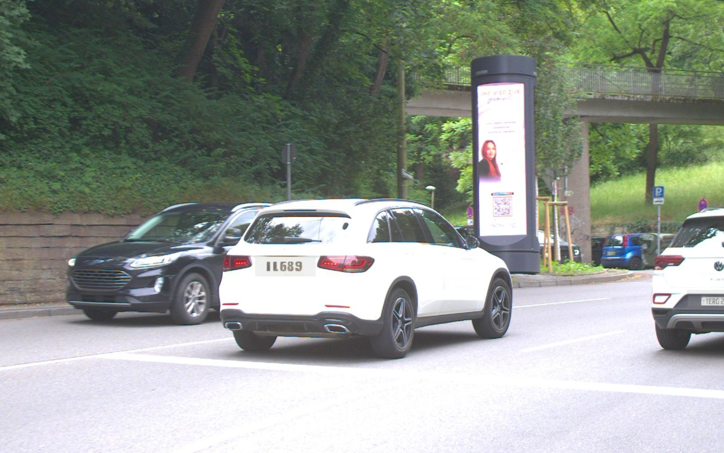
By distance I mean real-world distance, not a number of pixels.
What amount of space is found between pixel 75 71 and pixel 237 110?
3.89 meters

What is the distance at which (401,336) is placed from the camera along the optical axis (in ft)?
50.9

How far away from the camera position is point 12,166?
26.0 metres

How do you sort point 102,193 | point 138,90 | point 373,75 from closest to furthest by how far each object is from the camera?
point 102,193, point 138,90, point 373,75

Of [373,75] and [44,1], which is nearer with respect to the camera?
[44,1]

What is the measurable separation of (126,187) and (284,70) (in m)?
9.29

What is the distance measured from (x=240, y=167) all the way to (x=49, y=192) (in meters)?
5.65

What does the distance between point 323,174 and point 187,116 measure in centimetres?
489

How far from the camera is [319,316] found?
48.4 ft

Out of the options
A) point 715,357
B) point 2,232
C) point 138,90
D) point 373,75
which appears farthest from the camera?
point 373,75

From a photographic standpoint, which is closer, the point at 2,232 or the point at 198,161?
the point at 2,232

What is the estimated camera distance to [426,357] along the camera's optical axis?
16.0 meters

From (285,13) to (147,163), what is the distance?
27.6ft

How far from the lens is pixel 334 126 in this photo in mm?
38193

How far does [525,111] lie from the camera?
33.2 m

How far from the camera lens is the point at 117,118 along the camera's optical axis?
28.4m

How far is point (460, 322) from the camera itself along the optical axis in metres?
17.1

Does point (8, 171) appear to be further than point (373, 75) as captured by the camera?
No

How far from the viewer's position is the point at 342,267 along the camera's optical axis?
14829mm

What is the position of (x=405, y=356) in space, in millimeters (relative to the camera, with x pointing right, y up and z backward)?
(459, -1356, -16076)

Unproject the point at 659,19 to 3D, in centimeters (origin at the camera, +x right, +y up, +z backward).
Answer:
(1287, 890, -6644)

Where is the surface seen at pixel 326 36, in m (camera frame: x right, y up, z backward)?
(-0.87, 4.53, -36.90)

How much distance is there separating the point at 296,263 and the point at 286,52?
2148 centimetres
